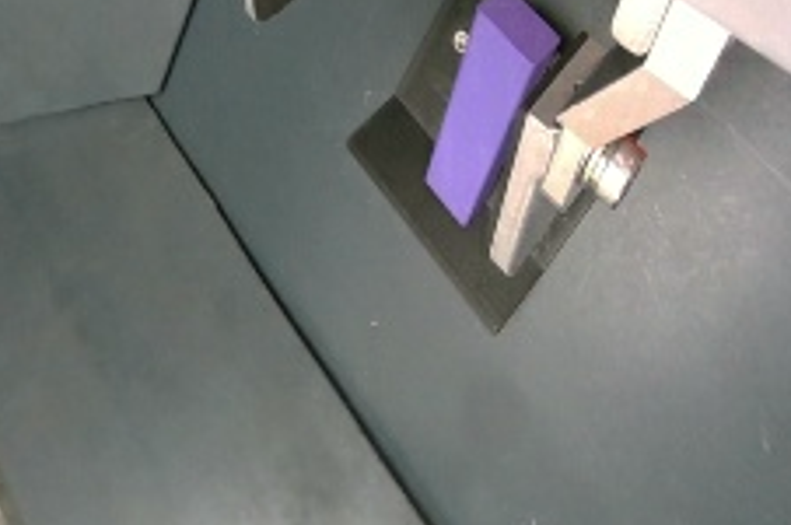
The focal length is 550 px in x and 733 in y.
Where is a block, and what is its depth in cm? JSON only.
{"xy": [512, 47], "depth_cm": 22.8}
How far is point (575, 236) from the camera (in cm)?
30.0
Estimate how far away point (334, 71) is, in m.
0.370
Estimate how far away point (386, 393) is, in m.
0.373
